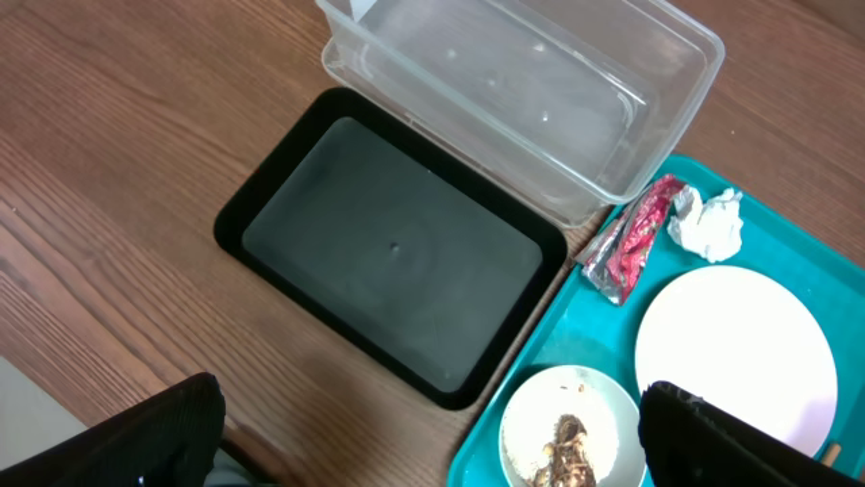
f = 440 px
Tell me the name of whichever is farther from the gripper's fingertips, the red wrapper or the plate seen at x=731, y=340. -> the plate
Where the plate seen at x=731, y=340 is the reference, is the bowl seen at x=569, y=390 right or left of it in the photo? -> left
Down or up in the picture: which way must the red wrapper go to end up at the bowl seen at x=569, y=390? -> down
